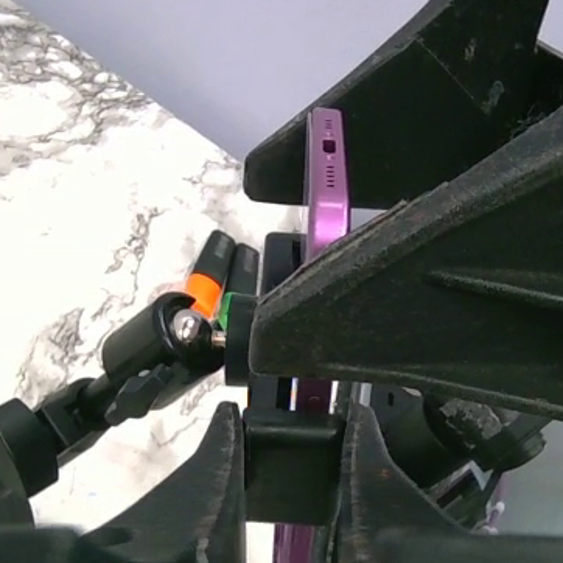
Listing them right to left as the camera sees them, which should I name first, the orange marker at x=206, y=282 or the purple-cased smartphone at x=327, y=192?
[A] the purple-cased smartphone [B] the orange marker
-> A
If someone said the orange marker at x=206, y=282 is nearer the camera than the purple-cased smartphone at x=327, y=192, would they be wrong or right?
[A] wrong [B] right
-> A
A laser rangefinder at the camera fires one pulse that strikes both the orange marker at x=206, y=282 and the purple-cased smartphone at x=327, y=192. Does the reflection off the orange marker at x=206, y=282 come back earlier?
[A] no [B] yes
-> A
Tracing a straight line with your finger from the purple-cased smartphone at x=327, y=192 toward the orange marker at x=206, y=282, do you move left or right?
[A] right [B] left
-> B
